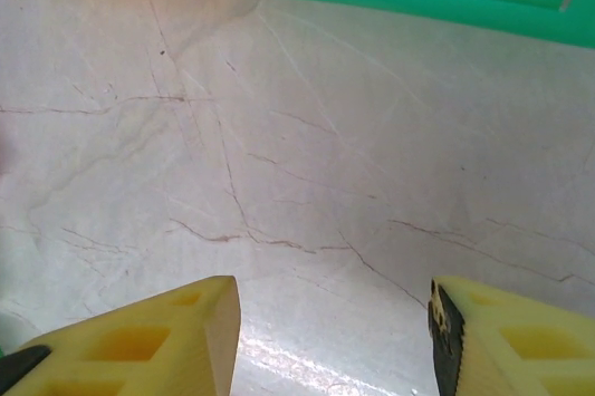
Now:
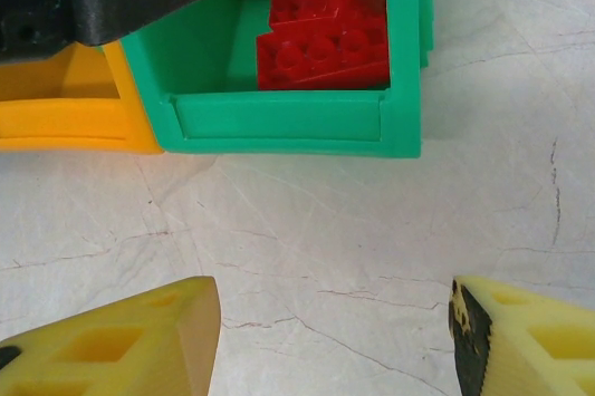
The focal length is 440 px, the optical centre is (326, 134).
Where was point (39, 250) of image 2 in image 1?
[24, 94]
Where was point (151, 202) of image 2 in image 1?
[163, 53]
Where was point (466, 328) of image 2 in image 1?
on the gripper
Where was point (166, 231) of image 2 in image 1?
[182, 97]
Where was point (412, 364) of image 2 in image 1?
hidden
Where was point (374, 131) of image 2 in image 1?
out of view
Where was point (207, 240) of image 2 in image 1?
[236, 119]
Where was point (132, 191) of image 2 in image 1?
[139, 33]
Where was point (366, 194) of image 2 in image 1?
[487, 92]
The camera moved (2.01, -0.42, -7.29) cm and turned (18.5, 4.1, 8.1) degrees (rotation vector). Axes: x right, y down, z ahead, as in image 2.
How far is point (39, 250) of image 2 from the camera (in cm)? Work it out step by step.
In image 1: (24, 94)
Lens distortion: small
Corrected for the turn = (24, 94) rotated by (-18.5, -4.1, -8.1) degrees = (-31, 290)
Parallax in x = -31 - 39 = -70 px
Pixels from centre = -31 - 326 = -357 px
Depth = (focal length · move right - pixels from centre · move ahead) / parallax = (440 · 2.01 - (-357) · (-7.29)) / (-70) = (884.4 - 2602.53) / (-70) = -1718.13 / (-70) = 24.5 cm
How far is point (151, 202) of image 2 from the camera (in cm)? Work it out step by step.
In image 1: (163, 53)
Lens distortion: small
Corrected for the turn = (163, 53) rotated by (-18.5, -4.1, -8.1) degrees = (126, 223)
Parallax in x = 126 - 151 = -25 px
Pixels from centre = 126 - 326 = -200 px
Depth = (focal length · move right - pixels from centre · move ahead) / parallax = (440 · 2.01 - (-200) · (-7.29)) / (-25) = (884.4 - 1458) / (-25) = -573.6 / (-25) = 22.9 cm
